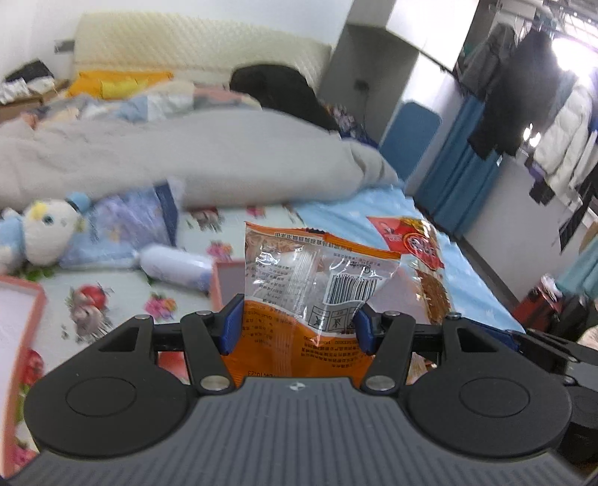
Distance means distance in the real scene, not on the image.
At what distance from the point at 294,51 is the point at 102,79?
128.7 cm

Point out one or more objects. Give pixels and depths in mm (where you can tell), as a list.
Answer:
- shallower pink lid [19, 318]
- orange snack bag [310, 284]: 136 mm

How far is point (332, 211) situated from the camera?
0.808 metres

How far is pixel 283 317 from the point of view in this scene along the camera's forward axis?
12.7 centimetres

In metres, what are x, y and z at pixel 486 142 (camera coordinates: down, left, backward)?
(-0.501, -1.029, -1.224)

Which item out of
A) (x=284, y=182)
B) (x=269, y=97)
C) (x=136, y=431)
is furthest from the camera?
(x=269, y=97)

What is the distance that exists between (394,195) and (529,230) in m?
1.546

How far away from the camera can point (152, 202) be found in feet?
1.549

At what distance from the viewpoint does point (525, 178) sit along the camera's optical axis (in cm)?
163.5

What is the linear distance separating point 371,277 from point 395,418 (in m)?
0.095

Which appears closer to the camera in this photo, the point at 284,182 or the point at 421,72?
the point at 284,182

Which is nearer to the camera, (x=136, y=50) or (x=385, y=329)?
(x=385, y=329)

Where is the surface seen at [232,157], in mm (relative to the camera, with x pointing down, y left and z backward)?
(-206, 178, -717)

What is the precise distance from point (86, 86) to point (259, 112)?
1.124 m

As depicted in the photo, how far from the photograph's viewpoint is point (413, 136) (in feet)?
5.566

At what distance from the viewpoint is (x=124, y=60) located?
4.099ft

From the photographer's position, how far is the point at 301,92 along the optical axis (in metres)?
1.123

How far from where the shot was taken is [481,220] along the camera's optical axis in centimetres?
206.1
